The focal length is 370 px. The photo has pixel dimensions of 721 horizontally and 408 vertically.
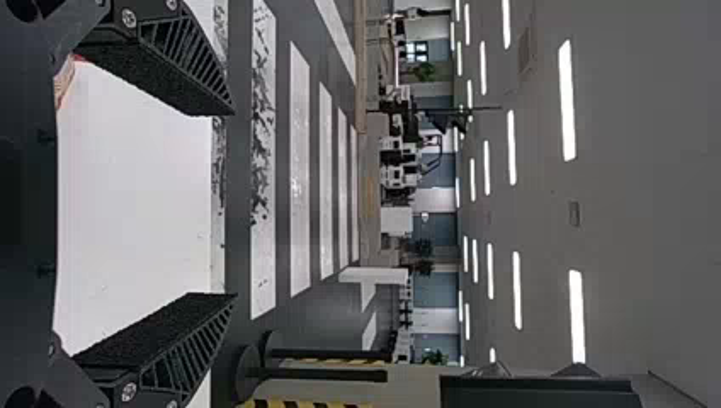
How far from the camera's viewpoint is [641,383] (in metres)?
2.422

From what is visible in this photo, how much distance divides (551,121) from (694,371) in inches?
119.29

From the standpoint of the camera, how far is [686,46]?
87.22 inches

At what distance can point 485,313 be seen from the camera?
8.802 metres

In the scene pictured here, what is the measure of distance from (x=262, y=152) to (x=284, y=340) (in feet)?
4.935

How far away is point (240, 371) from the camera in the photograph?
215.8 centimetres

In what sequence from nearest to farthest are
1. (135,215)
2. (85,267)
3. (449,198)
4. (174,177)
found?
(85,267) → (135,215) → (174,177) → (449,198)

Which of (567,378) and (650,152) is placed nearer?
(567,378)

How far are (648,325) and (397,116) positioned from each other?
23.805 feet

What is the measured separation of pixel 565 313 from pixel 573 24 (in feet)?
10.133

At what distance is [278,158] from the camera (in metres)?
2.900

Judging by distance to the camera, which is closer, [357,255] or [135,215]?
[135,215]

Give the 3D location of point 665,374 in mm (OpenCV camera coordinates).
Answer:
(1982, 1144, 2426)

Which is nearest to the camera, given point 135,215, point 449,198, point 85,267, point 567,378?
point 85,267

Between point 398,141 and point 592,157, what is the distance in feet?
20.140

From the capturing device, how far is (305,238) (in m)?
3.530

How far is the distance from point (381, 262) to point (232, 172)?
5.988 m

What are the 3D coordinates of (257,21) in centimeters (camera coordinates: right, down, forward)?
(-76.2, -127.3, 257.7)

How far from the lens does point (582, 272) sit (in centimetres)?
365.0

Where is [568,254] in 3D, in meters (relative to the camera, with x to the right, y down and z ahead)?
(2.184, 0.559, 3.963)

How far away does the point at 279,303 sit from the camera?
2.883 metres

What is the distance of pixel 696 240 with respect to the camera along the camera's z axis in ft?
7.042

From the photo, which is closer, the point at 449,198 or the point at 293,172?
the point at 293,172
